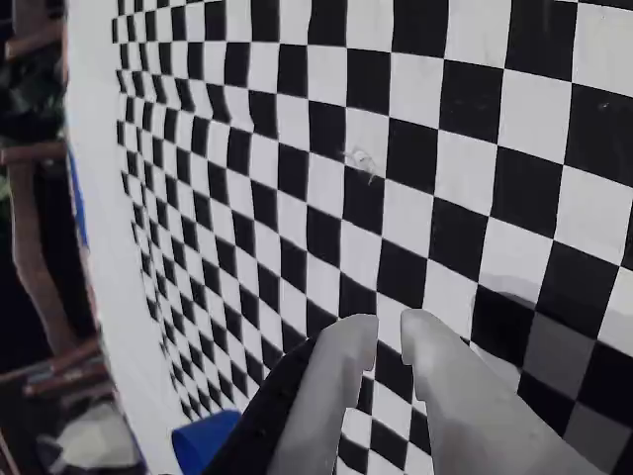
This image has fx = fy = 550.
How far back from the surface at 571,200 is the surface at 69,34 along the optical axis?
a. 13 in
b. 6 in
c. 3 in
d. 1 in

a

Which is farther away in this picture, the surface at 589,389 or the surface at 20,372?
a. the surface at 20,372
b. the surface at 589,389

a

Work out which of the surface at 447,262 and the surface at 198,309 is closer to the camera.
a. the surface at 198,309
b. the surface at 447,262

b

